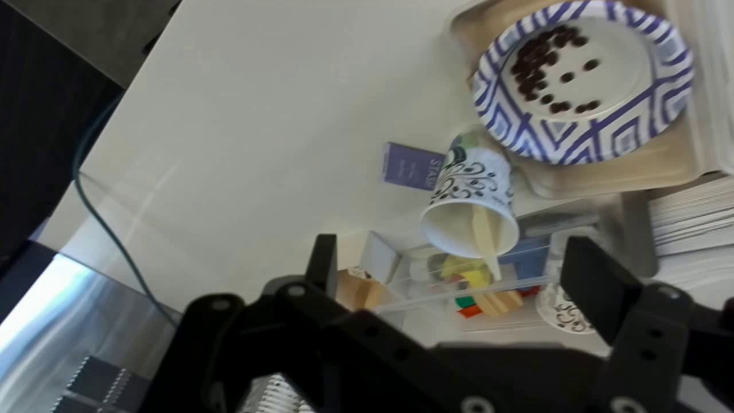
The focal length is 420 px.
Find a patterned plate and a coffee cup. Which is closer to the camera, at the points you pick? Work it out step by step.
Patterned plate: at (622, 66), depth ≈ 31.9 cm
Coffee cup: at (467, 180), depth ≈ 36.8 cm
Depths: 31.9 < 36.8
Answer: patterned plate
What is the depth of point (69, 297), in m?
1.145
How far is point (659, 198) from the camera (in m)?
0.419
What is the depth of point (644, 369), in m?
0.079
